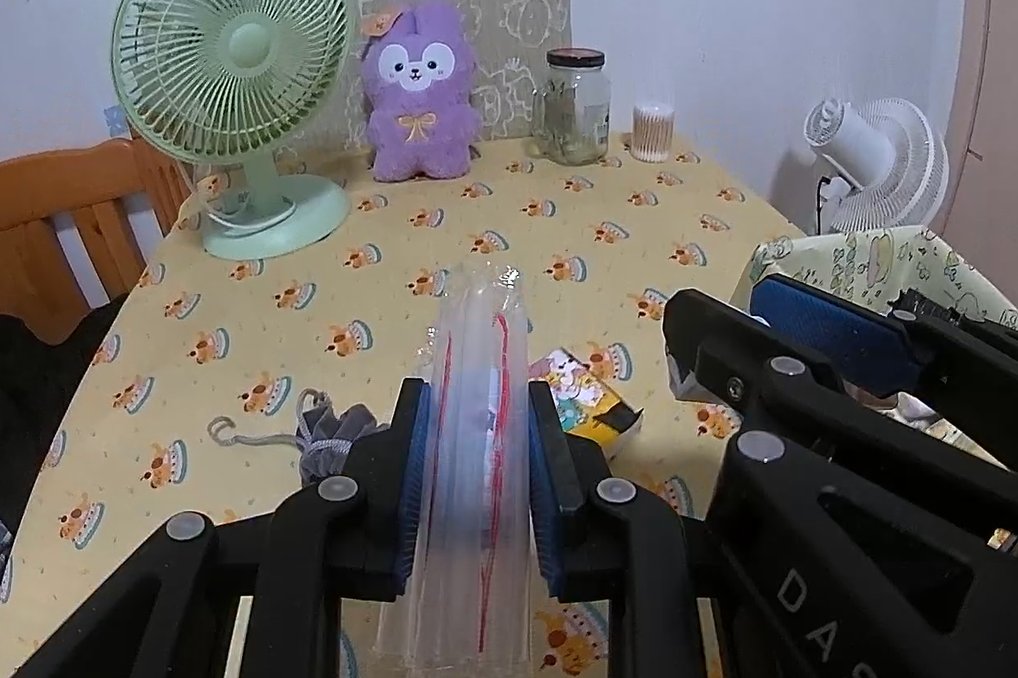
Question: Suppose a gust pushed the purple plush toy leftward in the camera's view. Would that bring it nearer to the white fan at <881, 167> side to side?
Answer: no

Question: Suppose a lens blur is added that grows stronger with distance from the camera. Which of the grey drawstring pouch or the white fan at <881, 167> would be more blurred?
Answer: the white fan

Question: Leave the leftmost of the two items and take the other. Which one gets taken, the colourful packet at <588, 395> or the purple plush toy?
Answer: the colourful packet

Question: Suppose a tracker confused the two and placed the grey drawstring pouch at the colourful packet at <588, 395>'s location. In the image, is its error toward the right or left?
Answer: right

Question: Considering only the grey drawstring pouch and the purple plush toy, is the purple plush toy in the foreground or the background?
Answer: the background

Question: Which of the colourful packet at <588, 395> or the purple plush toy leaves more empty space between itself and the top of the image?
Answer: the colourful packet

